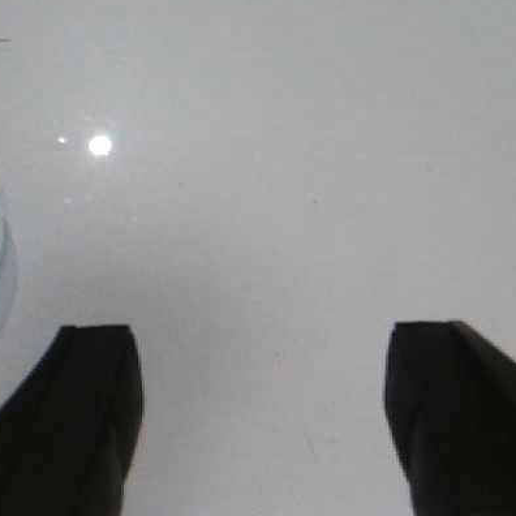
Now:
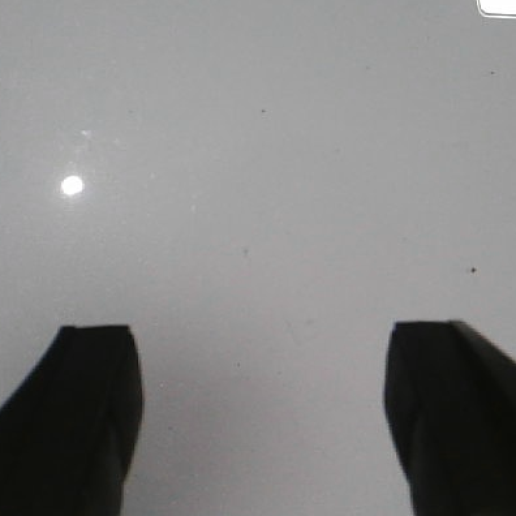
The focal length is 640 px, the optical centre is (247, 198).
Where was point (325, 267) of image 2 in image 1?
[356, 393]
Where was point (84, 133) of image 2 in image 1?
[131, 205]
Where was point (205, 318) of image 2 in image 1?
[227, 431]
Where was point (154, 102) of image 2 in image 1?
[206, 180]
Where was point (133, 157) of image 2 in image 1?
[178, 238]
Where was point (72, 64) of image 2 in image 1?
[129, 125]
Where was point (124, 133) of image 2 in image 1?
[172, 211]
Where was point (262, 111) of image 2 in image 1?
[315, 206]
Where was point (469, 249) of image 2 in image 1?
hidden
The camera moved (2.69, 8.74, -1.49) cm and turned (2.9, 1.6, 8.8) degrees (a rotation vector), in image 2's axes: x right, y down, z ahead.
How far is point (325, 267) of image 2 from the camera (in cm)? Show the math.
In image 1: (356, 393)
Lens distortion: small
Without the rotation = (356, 393) rotated by (-2.9, -1.6, -8.8) degrees = (371, 410)
Parallax in y = 410 − 267 = 143 px
Pixels from centre = 410 − 198 = 212 px
Depth = (focal length × move down − pixels from centre × move ahead) / parallax = (640 × 8.74 − 212 × (-1.49)) / 143 = (5593.6 − (-315.88)) / 143 = 5909.48 / 143 = 41.3 cm
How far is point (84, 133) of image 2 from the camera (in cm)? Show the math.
In image 1: (131, 205)
Lens distortion: small
Without the rotation = (131, 205) rotated by (-2.9, -1.6, -8.8) degrees = (117, 257)
Parallax in y = 257 − 133 = 124 px
Pixels from centre = 257 − 198 = 59 px
Depth = (focal length × move down − pixels from centre × move ahead) / parallax = (640 × 8.74 − 59 × (-1.49)) / 124 = (5593.6 − (-87.91)) / 124 = 5681.51 / 124 = 45.8 cm
